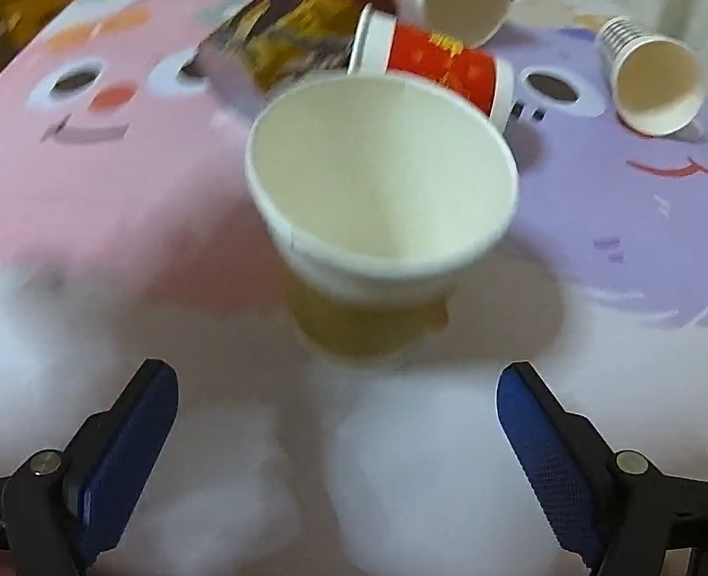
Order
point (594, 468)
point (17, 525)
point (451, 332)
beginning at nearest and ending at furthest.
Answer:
point (17, 525), point (594, 468), point (451, 332)

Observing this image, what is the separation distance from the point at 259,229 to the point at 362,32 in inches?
5.01

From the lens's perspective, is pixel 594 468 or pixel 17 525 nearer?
pixel 17 525

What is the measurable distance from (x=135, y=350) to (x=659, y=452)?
260mm

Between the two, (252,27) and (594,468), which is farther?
(252,27)

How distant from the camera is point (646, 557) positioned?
5.2cm

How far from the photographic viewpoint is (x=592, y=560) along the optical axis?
64 millimetres

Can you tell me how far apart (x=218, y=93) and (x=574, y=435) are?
316mm

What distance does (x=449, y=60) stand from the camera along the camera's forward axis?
0.763 feet

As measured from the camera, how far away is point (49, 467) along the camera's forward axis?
6.8cm

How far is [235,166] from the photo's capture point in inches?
10.88

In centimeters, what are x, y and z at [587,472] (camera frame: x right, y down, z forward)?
(4.4, 3.5, 7.4)

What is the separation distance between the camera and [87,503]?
65 mm

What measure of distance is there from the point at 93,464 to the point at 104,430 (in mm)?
11

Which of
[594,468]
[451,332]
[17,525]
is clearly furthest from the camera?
[451,332]

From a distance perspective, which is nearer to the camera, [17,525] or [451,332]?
[17,525]

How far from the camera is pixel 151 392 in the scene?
9.6cm

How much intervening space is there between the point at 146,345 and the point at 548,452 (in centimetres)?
18.5

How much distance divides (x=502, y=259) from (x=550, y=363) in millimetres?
64

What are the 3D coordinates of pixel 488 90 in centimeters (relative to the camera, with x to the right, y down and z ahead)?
(7.7, -10.9, 23.4)

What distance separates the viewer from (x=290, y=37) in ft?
0.848

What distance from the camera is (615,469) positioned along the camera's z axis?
0.073 metres

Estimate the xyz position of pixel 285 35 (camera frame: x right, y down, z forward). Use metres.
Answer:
(-0.042, -0.158, 0.258)
